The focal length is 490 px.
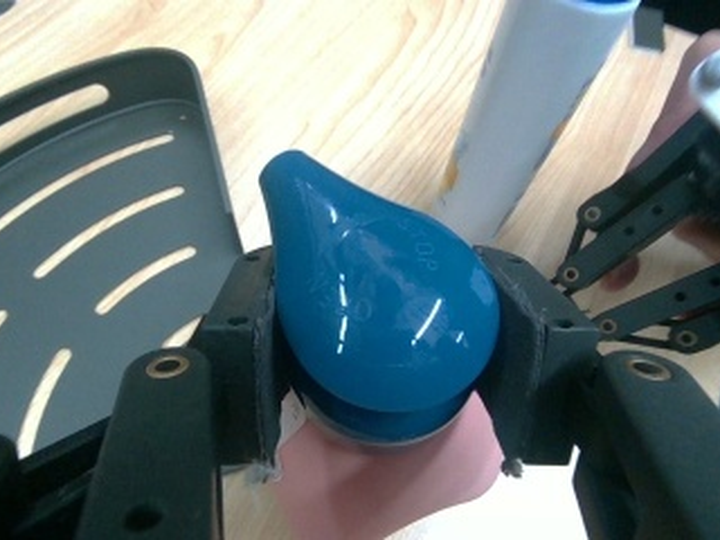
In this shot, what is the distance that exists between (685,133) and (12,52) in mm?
379

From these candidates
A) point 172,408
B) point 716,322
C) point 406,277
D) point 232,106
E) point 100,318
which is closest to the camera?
point 172,408

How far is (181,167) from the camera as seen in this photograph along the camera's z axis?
0.272 metres

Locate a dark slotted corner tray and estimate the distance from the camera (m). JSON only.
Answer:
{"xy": [25, 257], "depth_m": 0.240}

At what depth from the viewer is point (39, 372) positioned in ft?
0.704

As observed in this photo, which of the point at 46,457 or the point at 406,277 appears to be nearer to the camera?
the point at 46,457

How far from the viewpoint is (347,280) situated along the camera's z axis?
0.273ft

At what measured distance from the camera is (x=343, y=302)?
82 millimetres

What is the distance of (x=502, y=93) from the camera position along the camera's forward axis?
16.5 centimetres

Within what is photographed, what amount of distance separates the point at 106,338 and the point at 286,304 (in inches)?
6.95

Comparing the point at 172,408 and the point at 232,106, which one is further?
the point at 232,106

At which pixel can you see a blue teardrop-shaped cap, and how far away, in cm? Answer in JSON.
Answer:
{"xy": [379, 307], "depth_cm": 8.1}

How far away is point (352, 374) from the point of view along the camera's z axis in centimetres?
8.0

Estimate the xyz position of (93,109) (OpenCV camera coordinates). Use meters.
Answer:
(-0.155, -0.094, 0.275)

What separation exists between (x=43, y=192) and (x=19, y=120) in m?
0.058

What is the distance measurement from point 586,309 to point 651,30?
249 millimetres

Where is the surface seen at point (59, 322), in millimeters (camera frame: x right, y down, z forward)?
(-144, 25, 226)

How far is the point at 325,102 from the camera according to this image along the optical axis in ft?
1.010

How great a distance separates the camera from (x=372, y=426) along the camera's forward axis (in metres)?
0.087
